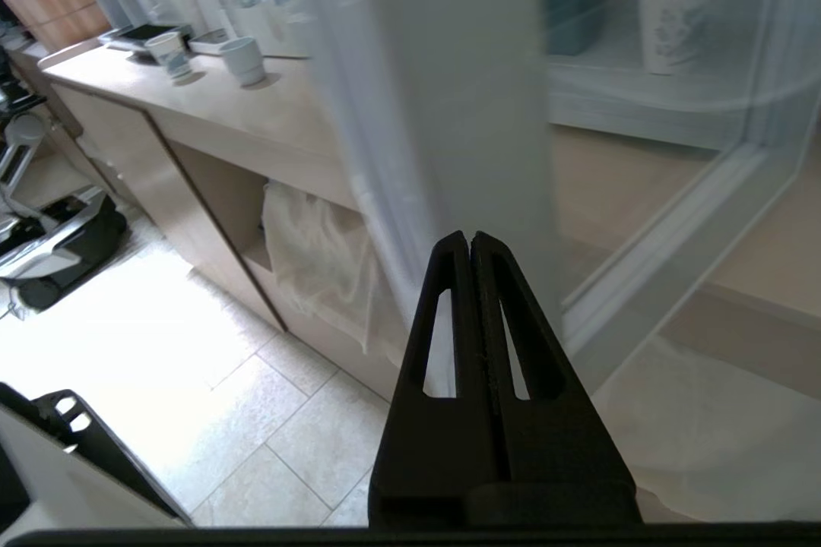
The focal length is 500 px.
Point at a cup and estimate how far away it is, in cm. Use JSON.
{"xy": [165, 46], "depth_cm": 109.7}
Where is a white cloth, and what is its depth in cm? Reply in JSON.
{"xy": [327, 270], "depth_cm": 125.9}
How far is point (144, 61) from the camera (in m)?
1.40
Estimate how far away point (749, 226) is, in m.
0.38
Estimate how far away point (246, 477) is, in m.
1.39
